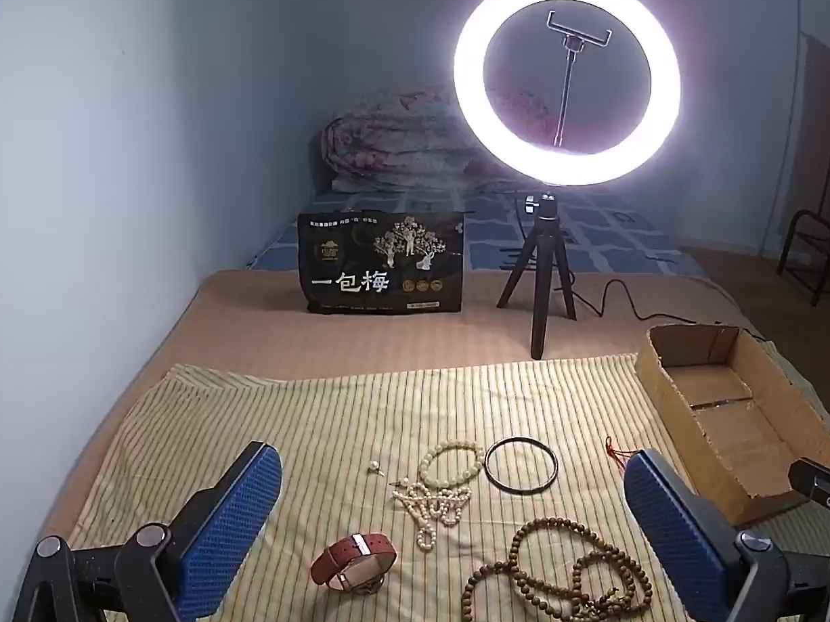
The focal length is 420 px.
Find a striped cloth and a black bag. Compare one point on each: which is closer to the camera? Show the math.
Striped cloth: pixel (285, 417), depth ≈ 42.0 cm
Black bag: pixel (380, 261), depth ≈ 57.4 cm
Compare the depths: 42.0 < 57.4
Closer: striped cloth
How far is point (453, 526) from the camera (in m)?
0.322
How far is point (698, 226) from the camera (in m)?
1.779
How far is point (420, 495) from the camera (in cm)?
34.9
